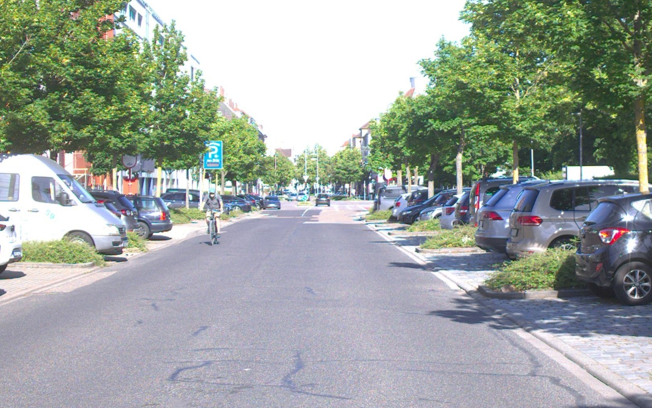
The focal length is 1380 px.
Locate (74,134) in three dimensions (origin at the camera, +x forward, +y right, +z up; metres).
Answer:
(35.96, -6.53, 1.79)

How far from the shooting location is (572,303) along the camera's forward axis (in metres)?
18.9

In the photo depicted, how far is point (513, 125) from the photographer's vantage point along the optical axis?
34691 millimetres

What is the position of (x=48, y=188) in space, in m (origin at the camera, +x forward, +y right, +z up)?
(31.91, -6.38, 0.37)

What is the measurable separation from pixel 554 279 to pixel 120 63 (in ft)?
62.5

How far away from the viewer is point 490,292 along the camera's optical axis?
69.5ft

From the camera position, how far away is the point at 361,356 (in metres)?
12.8

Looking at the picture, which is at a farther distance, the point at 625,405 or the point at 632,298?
the point at 632,298

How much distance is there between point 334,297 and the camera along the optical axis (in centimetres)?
2016

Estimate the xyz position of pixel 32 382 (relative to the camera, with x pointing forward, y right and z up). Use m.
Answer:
(11.32, -2.39, -1.45)

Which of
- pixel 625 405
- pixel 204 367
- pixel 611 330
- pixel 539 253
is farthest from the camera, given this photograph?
pixel 539 253

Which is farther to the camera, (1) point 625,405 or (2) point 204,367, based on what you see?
(2) point 204,367

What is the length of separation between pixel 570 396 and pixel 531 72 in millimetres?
24678

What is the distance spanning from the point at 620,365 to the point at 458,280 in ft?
39.5

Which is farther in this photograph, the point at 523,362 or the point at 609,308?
the point at 609,308

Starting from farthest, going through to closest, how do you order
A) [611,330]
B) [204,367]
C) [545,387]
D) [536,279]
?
[536,279], [611,330], [204,367], [545,387]

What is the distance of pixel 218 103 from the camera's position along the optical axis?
6134cm

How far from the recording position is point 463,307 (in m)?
19.2

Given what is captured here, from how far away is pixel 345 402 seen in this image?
397 inches

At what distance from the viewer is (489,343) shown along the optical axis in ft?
46.4

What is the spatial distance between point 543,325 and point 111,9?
23280 mm

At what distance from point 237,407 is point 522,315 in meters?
7.84

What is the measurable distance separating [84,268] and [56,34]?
9.12 m
